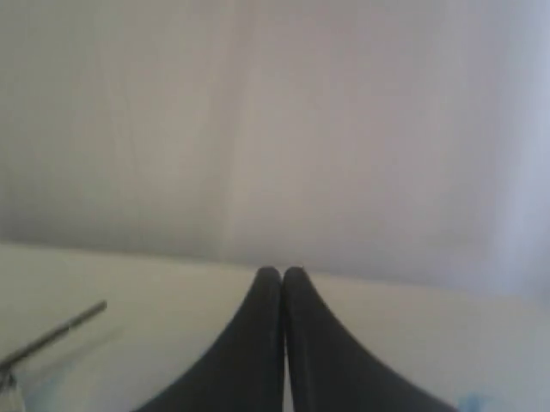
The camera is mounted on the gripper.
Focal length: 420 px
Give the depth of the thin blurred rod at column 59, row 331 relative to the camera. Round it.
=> Maybe 0.60 m.
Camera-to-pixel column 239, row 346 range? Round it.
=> The depth is 0.08 m.
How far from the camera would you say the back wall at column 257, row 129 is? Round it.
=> Somewhere near 0.80 m.
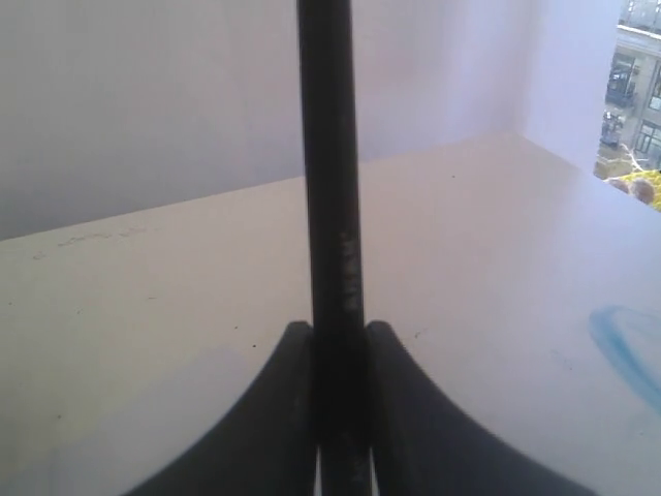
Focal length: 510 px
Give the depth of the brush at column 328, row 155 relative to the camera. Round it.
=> Maybe 0.10 m.
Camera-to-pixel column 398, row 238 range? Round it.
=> The depth is 0.44 m.
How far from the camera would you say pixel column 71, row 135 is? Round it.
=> Somewhere near 0.50 m.
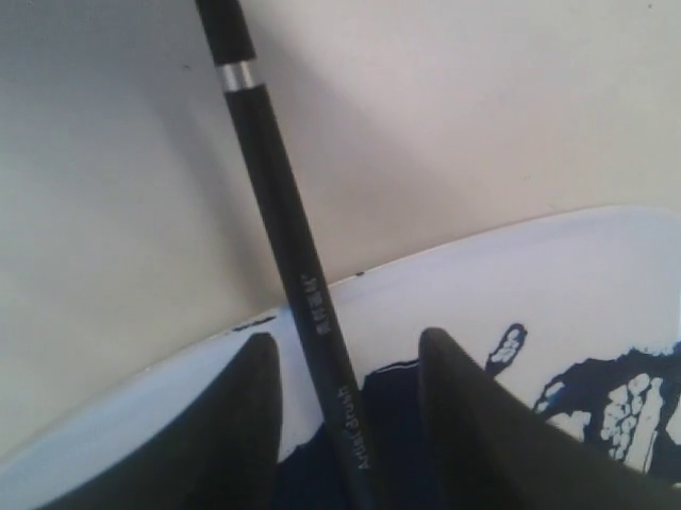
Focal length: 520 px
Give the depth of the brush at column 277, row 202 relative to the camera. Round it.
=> Maybe 0.13 m.
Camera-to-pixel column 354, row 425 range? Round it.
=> The depth is 0.14 m.
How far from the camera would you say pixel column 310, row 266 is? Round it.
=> Somewhere near 0.13 m.
